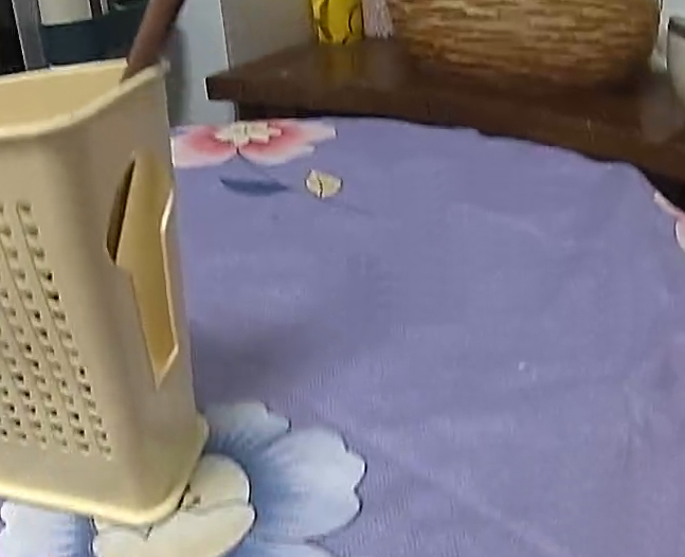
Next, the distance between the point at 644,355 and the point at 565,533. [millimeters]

128 mm.

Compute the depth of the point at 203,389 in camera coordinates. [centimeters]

29.0 cm.

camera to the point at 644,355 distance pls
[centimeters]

30.7 cm.

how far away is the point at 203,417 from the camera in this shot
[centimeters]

26.8 cm.

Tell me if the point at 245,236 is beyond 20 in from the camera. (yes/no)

No.

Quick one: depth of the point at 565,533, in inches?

8.5 in.

